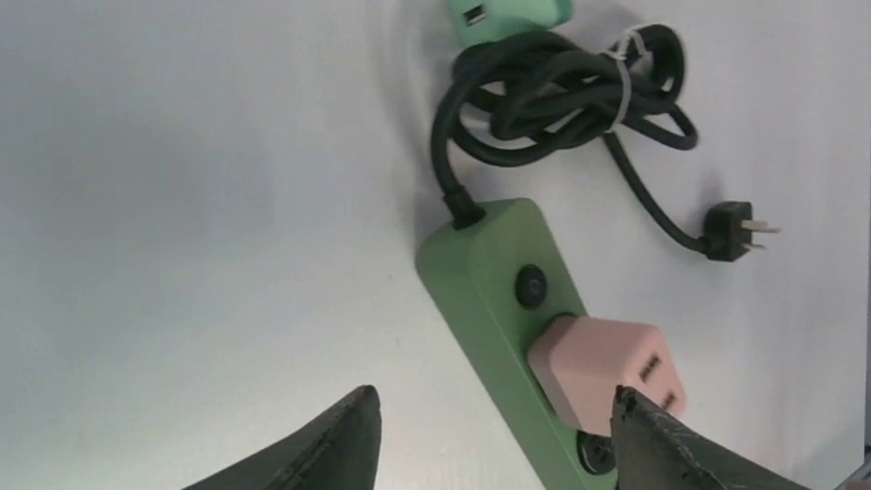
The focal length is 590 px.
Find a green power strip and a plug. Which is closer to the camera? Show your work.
Green power strip: pixel (475, 257), depth: about 20.3 cm
Plug: pixel (732, 225), depth: about 35.6 cm
Comparison: 20.3 < 35.6
Closer to the camera: green power strip
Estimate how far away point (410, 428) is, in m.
0.221
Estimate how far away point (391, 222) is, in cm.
21.1
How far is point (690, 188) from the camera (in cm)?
35.8
